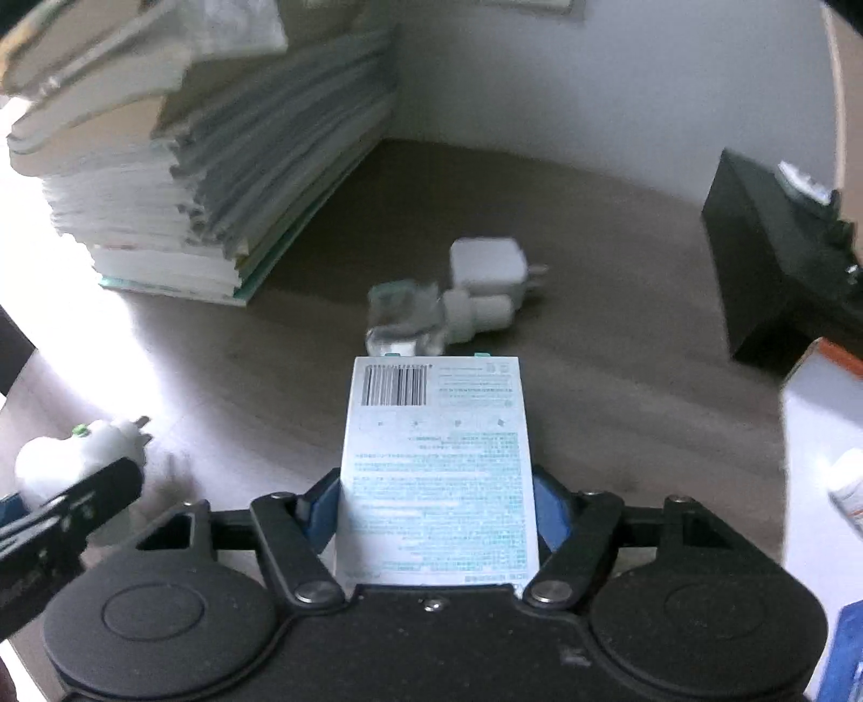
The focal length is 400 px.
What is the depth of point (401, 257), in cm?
26.5
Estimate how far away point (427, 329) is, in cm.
19.6
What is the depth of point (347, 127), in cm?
28.8
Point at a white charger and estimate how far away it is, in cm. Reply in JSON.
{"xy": [488, 265], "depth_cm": 21.5}
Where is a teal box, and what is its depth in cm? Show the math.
Pixel: (437, 464)
Edge pixels: (340, 474), (531, 474)
Span in pixels = 531 - 340 = 191 px
Physical span ≈ 6.2 cm
Distance from the camera = focal length × physical span / span in pixels = 400 × 6.2 / 191 = 13.0 cm
